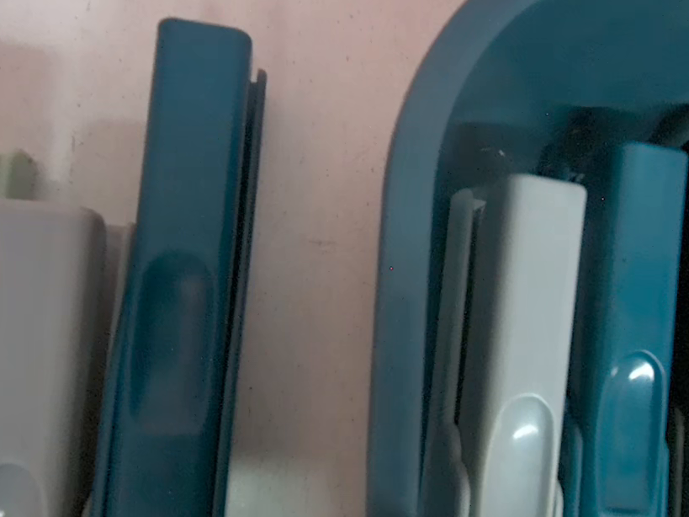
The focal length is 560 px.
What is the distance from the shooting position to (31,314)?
0.112 metres

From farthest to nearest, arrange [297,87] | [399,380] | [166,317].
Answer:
[297,87] → [166,317] → [399,380]

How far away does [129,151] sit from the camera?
14.9 centimetres

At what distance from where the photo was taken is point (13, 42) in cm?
14.6

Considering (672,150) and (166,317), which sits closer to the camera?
(166,317)

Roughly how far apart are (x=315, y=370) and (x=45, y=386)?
0.218 feet

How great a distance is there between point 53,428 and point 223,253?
0.147 feet

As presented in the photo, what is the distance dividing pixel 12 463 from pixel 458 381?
0.096 metres

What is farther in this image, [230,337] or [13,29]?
[13,29]

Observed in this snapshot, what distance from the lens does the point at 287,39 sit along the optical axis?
0.518ft

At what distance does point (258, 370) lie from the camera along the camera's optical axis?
0.499 ft

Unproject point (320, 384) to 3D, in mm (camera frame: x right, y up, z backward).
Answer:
(-6, -32, -155)

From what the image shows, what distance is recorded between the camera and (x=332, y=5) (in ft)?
0.527

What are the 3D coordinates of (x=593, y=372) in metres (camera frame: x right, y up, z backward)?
(0.062, -0.026, -0.137)

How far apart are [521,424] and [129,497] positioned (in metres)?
0.086

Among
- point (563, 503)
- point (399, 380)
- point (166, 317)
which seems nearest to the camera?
point (399, 380)

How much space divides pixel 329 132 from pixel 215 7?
0.044 metres

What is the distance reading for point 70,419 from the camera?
4.49 inches

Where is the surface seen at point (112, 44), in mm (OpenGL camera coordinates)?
(-61, 53, -150)

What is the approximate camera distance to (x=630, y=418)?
0.137 meters

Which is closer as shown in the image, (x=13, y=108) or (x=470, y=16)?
(x=470, y=16)

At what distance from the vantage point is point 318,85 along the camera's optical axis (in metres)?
0.158

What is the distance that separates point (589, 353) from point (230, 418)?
0.087m
